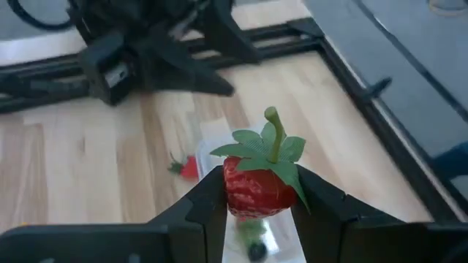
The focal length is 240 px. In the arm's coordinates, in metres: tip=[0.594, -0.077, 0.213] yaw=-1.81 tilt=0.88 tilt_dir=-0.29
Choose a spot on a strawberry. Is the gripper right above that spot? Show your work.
Strawberry: pixel (257, 185)
Spot straight below the gripper: (257, 173)
Error right in the picture: about -0.003 m
Error up in the picture: about -0.011 m
Picture right, in the arm's axes = (cos(yaw), sin(yaw)) = (cos(-1.81), sin(-1.81)) = (-0.237, -0.972)
Picture up, in the arm's axes = (-sin(yaw), cos(yaw)) = (0.972, -0.237)
Move = error right * picture right + error up * picture up = -0.003 * (-0.237, -0.972) + (-0.011) * (0.972, -0.237) = (-0.010, 0.006) m
Goal = tip + move = (0.594, -0.077) + (-0.010, 0.006) = (0.584, -0.071) m
Distance to move = sqrt((-0.010)^2 + 0.006^2) = 0.012 m
Lined up (within 0.02 m)? 0.012 < 0.02, so yes
